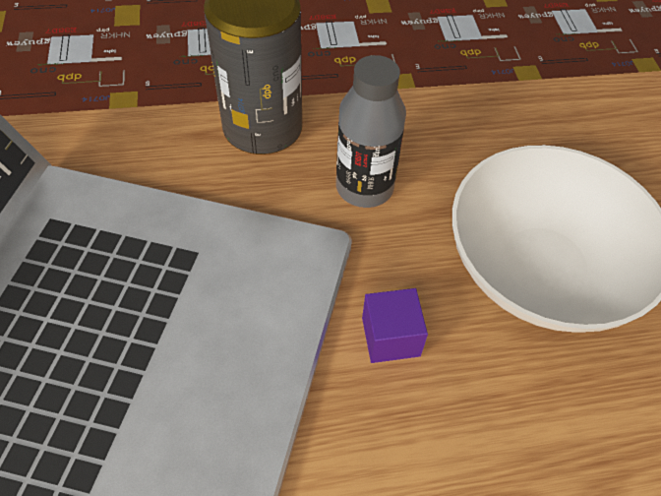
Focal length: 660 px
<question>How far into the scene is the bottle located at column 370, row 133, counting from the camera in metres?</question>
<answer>The bottle located at column 370, row 133 sits about 0.443 m away.</answer>
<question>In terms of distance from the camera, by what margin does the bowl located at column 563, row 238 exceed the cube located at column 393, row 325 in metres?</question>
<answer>The bowl located at column 563, row 238 sits 0.079 m further back.</answer>
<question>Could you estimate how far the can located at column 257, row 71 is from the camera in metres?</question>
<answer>0.462 m, roughly.</answer>
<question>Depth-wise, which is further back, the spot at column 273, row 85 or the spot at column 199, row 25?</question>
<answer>My answer is the spot at column 199, row 25.</answer>
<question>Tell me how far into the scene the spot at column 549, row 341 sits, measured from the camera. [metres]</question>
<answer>0.447 m.</answer>
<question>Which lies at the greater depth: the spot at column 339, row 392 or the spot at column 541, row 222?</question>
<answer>I'd go with the spot at column 541, row 222.</answer>
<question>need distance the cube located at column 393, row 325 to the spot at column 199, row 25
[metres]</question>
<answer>Roughly 1.709 m in a straight line.</answer>
